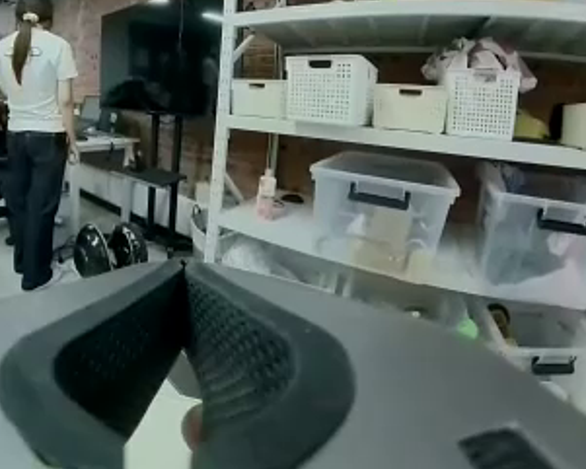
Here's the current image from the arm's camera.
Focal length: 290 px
[request] How far off is pixel x=14, y=41 from whoever took this picture?
A) 1500 mm
B) 365 mm
C) 739 mm
[reply] C)
[request] What is the depth value of pixel x=197, y=100?
A) 455 mm
B) 1343 mm
C) 782 mm
D) 2307 mm
[reply] B)
[request] At what distance from the camera does pixel x=285, y=8 appear?
A) 871 mm
B) 1325 mm
[reply] A)
[request] Pixel x=133, y=189 or pixel x=411, y=8, which one's closer?
A) pixel x=133, y=189
B) pixel x=411, y=8
[reply] B)
[request] Distance of pixel x=32, y=53 from the lens?
A) 1222 mm
B) 801 mm
[reply] B)
